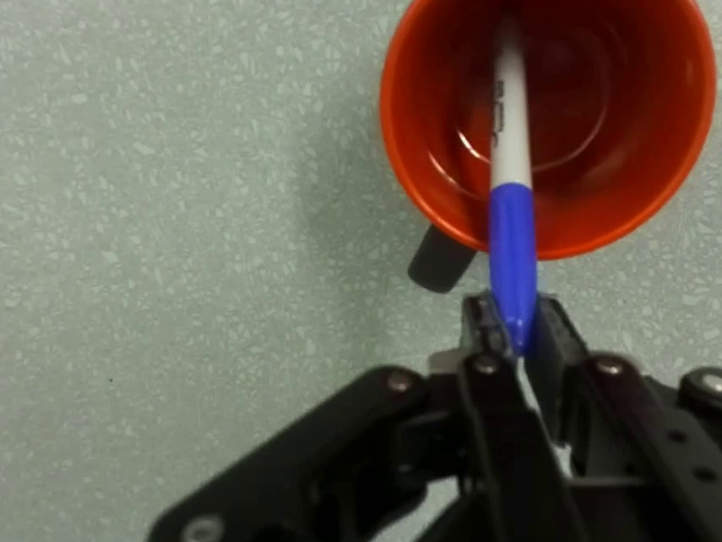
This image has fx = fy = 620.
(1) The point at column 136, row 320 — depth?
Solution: The point at column 136, row 320 sits about 12.4 inches away.
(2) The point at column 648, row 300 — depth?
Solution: The point at column 648, row 300 sits about 10.1 inches away.
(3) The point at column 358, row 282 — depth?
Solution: The point at column 358, row 282 sits about 11.1 inches away.
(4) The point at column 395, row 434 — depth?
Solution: The point at column 395, row 434 sits about 4.5 inches away.
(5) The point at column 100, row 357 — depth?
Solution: The point at column 100, row 357 sits about 12.8 inches away.
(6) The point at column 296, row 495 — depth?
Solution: The point at column 296, row 495 sits about 3.6 inches away.
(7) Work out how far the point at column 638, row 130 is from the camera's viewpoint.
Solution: The camera is 7.9 inches from the point at column 638, row 130.
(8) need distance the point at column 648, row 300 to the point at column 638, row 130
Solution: Best guess: 3.4 inches.
